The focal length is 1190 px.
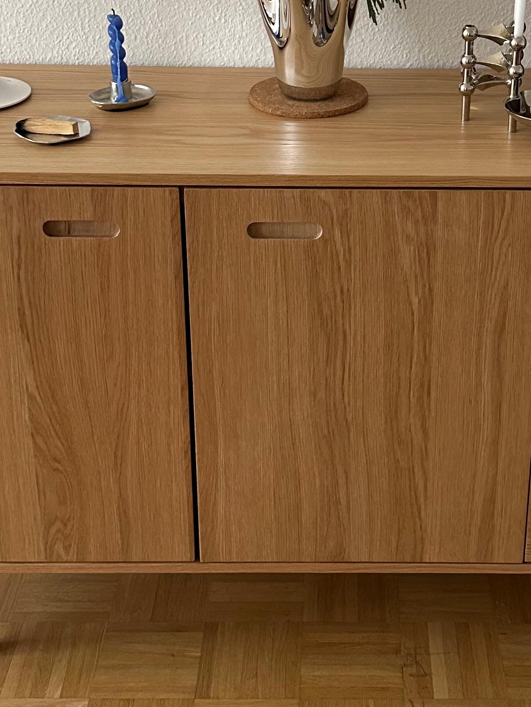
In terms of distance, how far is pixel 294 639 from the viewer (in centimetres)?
204

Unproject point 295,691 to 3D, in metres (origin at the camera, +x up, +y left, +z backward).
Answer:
(-0.52, -0.05, -1.95)

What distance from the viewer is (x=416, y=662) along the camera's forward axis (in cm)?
199

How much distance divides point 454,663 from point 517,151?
868 millimetres

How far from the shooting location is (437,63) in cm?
190

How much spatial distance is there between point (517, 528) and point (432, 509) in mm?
132

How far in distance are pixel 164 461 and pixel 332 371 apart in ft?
0.95

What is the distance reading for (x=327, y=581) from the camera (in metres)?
2.15

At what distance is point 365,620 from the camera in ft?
6.79

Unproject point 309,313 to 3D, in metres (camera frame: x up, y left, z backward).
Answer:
(0.06, -0.06, -1.64)

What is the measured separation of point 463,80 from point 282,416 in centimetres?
55

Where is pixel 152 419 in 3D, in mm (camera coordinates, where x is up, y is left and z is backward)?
(-91, 160, -1748)

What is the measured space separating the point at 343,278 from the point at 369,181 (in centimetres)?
15

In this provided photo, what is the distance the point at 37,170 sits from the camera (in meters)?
1.56

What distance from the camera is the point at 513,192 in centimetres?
153

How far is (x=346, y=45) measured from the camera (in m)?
1.86

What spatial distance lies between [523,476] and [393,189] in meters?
0.50

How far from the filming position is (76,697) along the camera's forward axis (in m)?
1.97

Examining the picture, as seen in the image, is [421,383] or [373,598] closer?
[421,383]

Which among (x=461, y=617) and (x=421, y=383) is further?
(x=461, y=617)

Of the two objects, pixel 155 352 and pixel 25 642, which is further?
pixel 25 642
